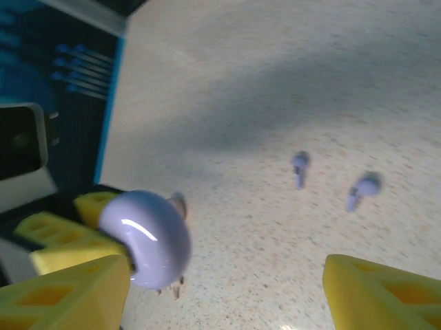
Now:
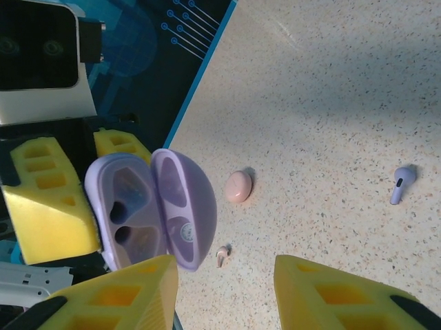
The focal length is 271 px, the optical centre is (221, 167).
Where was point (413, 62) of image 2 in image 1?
[279, 67]
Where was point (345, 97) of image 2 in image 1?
[239, 108]
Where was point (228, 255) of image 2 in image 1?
[182, 283]
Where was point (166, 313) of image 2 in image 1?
on the gripper
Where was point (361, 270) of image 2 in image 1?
[292, 255]
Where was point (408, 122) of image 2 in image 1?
[290, 117]
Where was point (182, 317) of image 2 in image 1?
out of view
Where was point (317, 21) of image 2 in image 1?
[199, 45]
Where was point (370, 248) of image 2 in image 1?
[293, 233]
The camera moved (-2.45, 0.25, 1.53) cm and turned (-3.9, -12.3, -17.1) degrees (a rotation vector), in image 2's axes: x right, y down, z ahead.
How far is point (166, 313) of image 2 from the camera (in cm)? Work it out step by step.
Same point in image 1: it moves with the camera, so can't triangulate
Estimated depth: about 7.9 cm
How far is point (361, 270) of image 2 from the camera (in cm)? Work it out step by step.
Same point in image 1: (292, 255)
Lens distortion: small
With the camera's turn undone = (292, 255) rotated by (3.9, 12.3, 17.1) degrees = (327, 267)
Disparity in x = 327 - 361 = -34 px
Pixels from centre = 327 - 221 = 106 px
Depth = (focal length * move right - pixels from centre * move ahead) / disparity = (271 * (-2.45) - 106 * 1.53) / (-34) = (-663.95 - 162.18) / (-34) = -826.13 / (-34) = 24.3 cm
